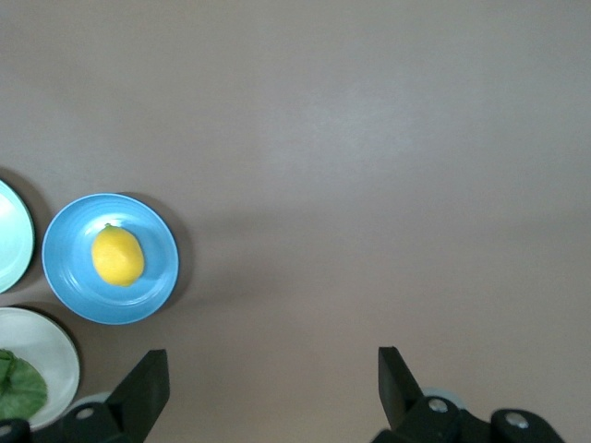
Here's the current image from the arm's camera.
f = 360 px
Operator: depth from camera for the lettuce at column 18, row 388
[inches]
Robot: Roughly 21.8 in.
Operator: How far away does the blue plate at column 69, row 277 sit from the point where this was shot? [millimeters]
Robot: Roughly 538 mm.
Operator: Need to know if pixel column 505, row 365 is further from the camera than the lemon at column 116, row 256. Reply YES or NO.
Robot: YES.
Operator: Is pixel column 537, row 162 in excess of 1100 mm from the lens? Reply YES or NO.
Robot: NO.
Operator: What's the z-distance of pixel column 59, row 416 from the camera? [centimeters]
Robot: Roughly 55.8 cm.
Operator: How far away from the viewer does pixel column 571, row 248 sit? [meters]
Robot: Roughly 0.548 m.
